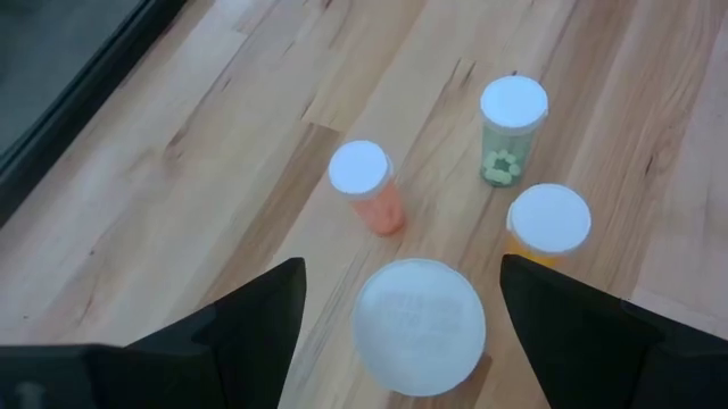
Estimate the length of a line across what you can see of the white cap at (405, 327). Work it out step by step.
Actual span ≈ 4.4 cm
Edges: (354, 327), (485, 327)
Span in the image = 485 - 354 = 131 px
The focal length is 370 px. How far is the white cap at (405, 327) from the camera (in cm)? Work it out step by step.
Depth = focal length × actual span / span in the image = 370 × 4.4 / 131 = 12.4 cm
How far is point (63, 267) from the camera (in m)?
0.26
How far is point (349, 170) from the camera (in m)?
0.16
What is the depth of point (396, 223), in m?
0.20
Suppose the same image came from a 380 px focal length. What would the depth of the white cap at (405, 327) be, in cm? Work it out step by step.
Depth = focal length × actual span / span in the image = 380 × 4.4 / 131 = 12.8 cm
